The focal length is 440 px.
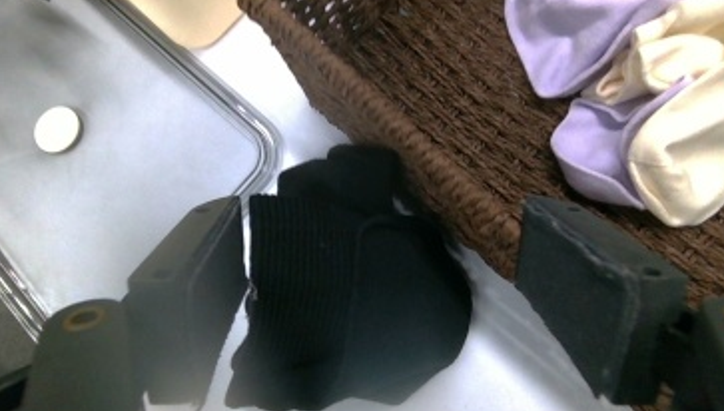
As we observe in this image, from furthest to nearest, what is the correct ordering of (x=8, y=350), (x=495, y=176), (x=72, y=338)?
(x=8, y=350), (x=495, y=176), (x=72, y=338)

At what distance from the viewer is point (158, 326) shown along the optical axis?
0.066 metres

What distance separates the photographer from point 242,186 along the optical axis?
281 mm

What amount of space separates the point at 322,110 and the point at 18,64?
0.821ft

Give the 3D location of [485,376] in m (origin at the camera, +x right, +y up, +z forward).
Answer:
(0.068, -0.094, 0.244)

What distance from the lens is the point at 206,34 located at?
0.296 metres

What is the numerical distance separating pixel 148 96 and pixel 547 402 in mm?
319

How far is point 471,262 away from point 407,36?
152mm

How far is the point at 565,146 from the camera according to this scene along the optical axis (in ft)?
0.822

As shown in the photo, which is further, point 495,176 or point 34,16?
point 34,16

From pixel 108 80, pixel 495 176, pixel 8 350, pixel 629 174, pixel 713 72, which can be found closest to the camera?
pixel 713 72

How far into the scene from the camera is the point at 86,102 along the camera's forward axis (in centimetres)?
30.7

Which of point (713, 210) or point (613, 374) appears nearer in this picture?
point (613, 374)

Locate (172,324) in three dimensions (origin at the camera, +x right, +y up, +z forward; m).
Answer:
(-0.029, -0.018, 0.066)

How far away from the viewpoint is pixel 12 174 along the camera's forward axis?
0.992 ft

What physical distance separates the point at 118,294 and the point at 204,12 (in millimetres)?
192

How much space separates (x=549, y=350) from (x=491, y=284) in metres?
0.045

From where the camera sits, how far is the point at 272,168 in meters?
0.281

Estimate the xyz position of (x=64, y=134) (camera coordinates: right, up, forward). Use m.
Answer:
(-0.213, 0.051, 0.299)

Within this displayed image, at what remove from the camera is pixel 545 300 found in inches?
3.59

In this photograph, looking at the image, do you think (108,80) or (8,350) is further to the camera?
(8,350)

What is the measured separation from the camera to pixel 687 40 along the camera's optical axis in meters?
0.214

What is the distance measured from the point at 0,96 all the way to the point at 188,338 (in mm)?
369
